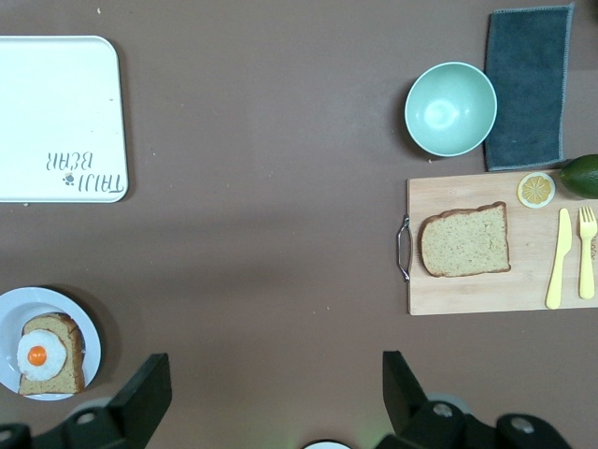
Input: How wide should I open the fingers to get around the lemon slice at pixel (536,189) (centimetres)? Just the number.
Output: 6.1
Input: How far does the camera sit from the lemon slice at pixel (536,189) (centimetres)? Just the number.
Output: 57.9
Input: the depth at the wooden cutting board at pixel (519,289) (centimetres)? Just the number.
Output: 61.1
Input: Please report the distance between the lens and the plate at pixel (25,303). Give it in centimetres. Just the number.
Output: 63.9
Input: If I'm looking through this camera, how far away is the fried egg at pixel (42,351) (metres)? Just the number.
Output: 0.636
